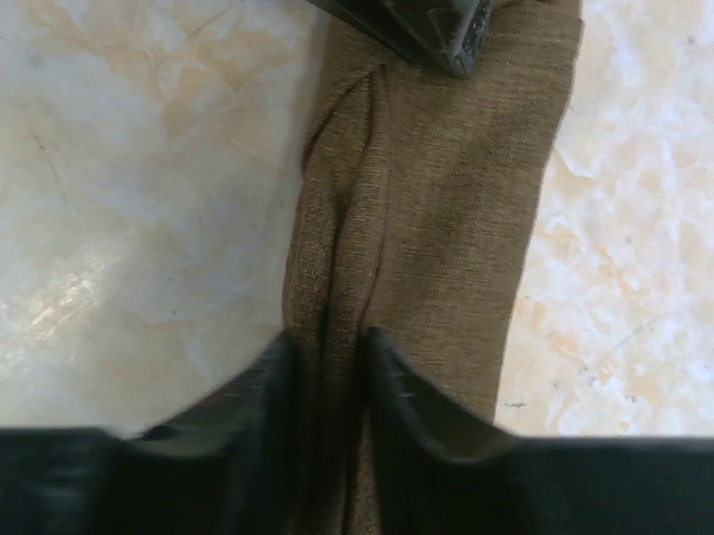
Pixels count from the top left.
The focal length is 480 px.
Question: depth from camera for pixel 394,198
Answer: 6.2 inches

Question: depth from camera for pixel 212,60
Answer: 5.4 inches

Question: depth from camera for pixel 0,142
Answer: 4.7 inches

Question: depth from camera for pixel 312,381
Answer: 5.7 inches

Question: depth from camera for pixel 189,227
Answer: 5.5 inches

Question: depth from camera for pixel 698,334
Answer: 9.1 inches

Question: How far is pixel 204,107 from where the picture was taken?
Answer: 5.5 inches

